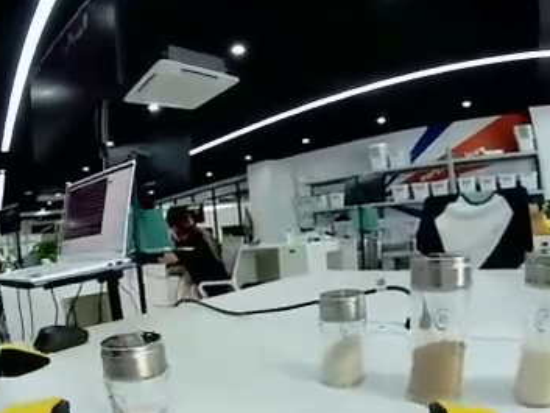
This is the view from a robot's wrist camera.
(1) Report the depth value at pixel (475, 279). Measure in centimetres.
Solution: 70.7 centimetres
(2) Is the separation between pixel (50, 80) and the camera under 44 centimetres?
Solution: nope
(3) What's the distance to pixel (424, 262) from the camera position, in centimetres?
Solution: 23.3 centimetres
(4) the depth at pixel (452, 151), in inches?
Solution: 182.8 inches
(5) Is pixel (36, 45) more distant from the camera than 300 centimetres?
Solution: nope
